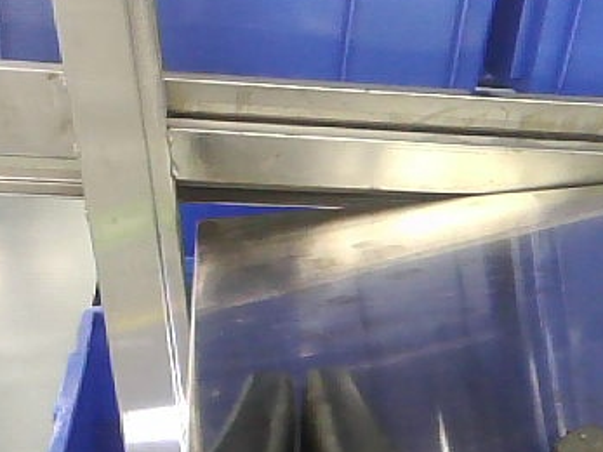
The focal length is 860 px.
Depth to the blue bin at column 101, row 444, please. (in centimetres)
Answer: Somewhere near 95.4 cm.
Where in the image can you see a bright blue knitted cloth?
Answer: I can't answer that: there isn't a bright blue knitted cloth in the photo.
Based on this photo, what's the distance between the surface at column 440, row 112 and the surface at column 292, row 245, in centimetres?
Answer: Roughly 18.7 cm in a straight line.
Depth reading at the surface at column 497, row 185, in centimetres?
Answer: About 66.6 cm.
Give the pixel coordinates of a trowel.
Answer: This image doesn't seem to have a trowel in it.
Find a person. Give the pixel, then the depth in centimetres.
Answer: I'd need a view that shows the person, and this one doesn't.
